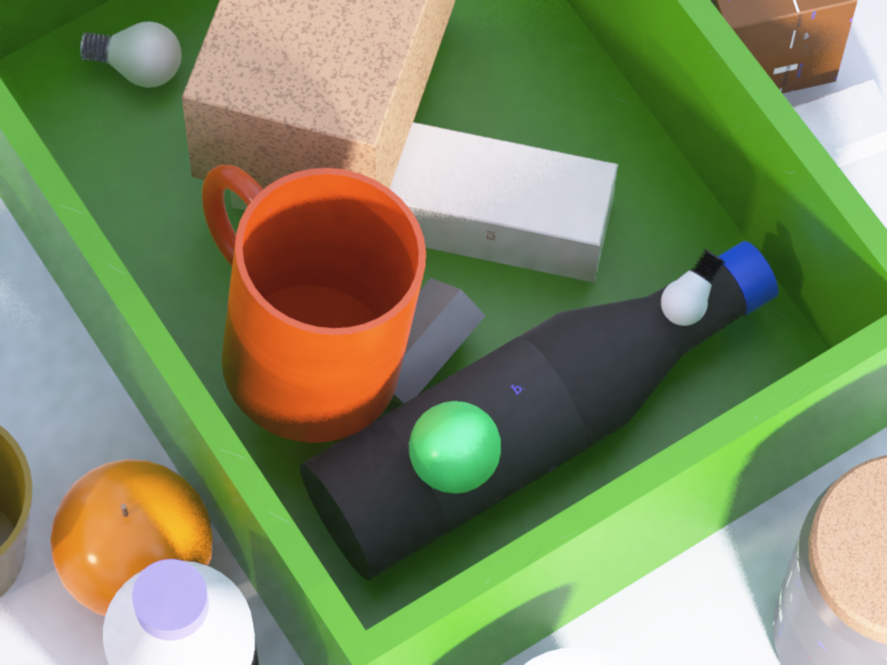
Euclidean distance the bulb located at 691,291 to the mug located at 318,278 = 0.17 m.
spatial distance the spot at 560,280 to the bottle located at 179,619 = 0.31 m.
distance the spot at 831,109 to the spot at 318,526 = 0.32 m.
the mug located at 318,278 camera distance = 1.37 m.
